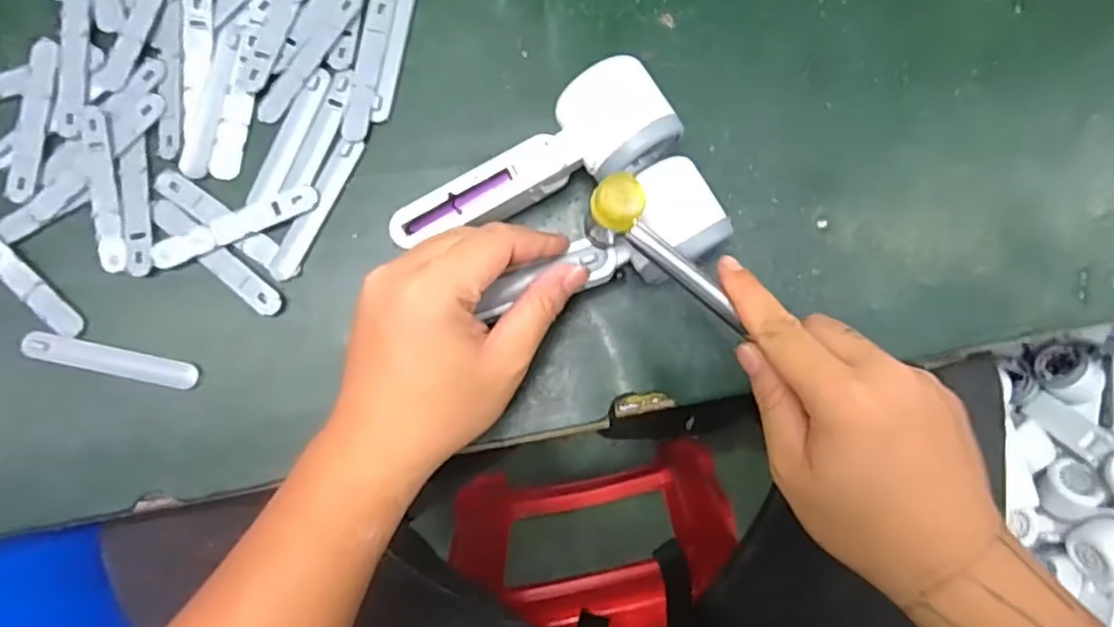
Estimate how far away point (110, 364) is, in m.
0.36
